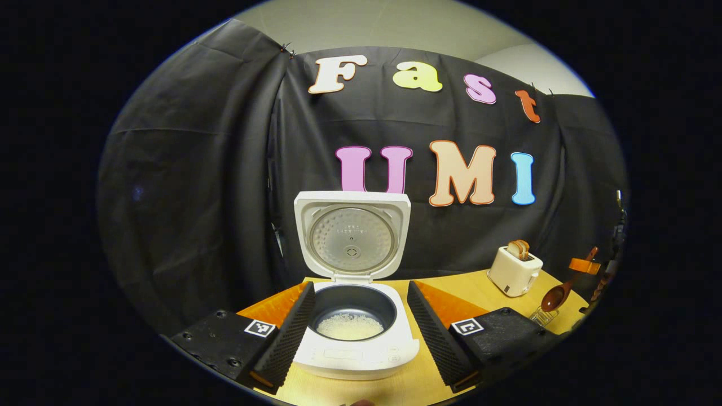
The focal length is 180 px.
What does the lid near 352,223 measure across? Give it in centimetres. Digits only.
22.0
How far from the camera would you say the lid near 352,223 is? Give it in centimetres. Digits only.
34.9
